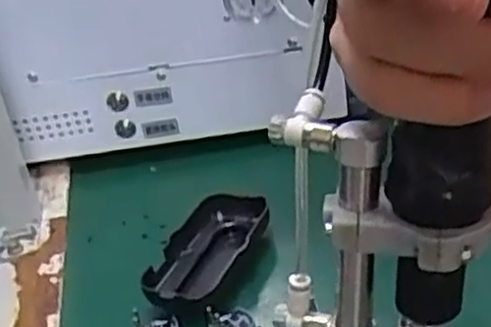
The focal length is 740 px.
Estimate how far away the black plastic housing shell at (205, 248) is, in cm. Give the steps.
Edges: (247, 196), (164, 302)
Real span ≈ 9.1 cm
Span in the image = √((247 − 164)² + (302 − 196)²) = 135 px
Distance from the camera = focal length × real span ÷ span in the image = 740 × 9.1 ÷ 135 = 49.9 cm
